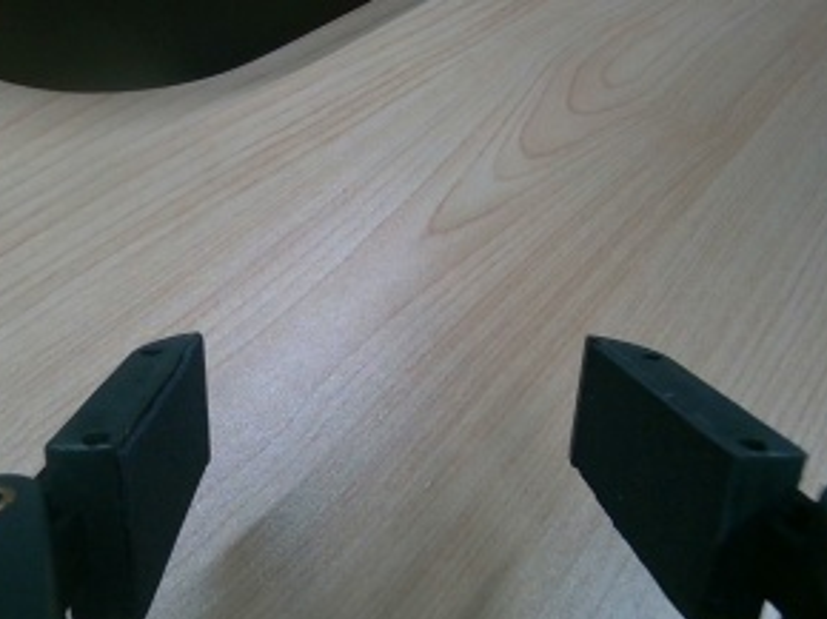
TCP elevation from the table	0.021 m
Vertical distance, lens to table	0.118 m
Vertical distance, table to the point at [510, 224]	0.000 m
